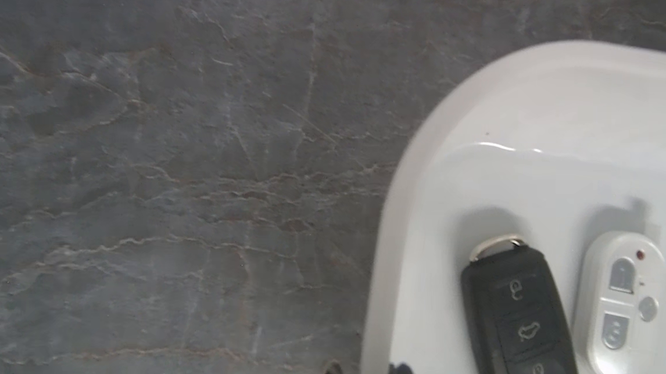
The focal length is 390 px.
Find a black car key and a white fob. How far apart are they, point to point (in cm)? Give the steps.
Black car key: at (511, 298), depth ~ 13.7 cm
White fob: at (619, 305), depth ~ 14.6 cm
Offset in the image plane ~ 4.5 cm
Depth offset = 14.6 - 13.7 = 0.9 cm
Distance = sqrt(offset in the image plane**2 + depth offset**2) = sqrt(4.5**2 + 0.9**2) = 4.6 cm
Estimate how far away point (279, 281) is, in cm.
14.6
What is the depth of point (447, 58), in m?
0.159
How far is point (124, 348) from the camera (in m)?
0.138
